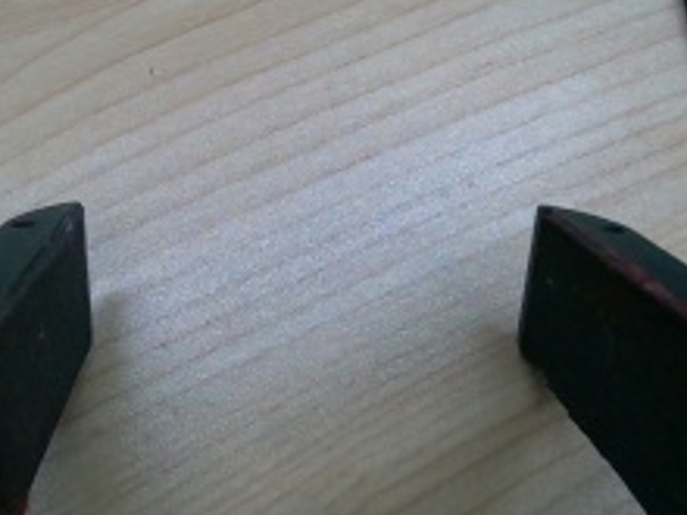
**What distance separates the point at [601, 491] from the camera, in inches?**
4.1

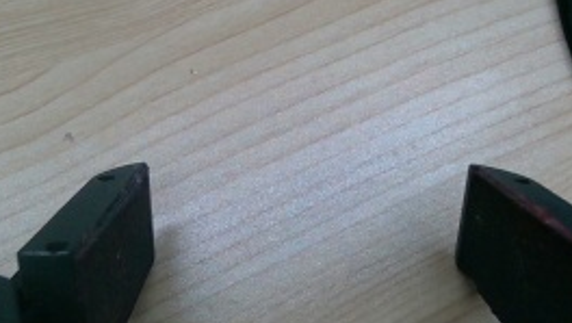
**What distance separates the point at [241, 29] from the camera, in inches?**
5.5

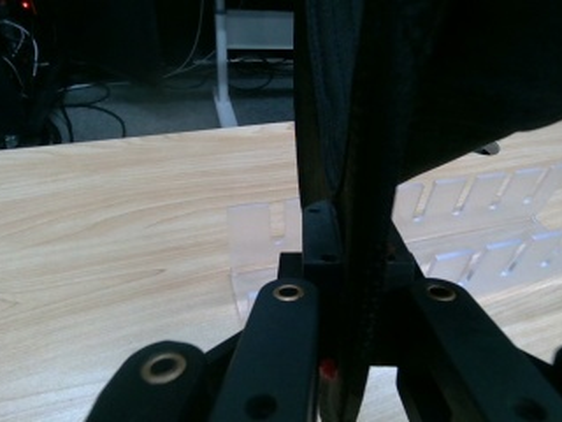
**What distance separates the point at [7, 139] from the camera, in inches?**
49.0

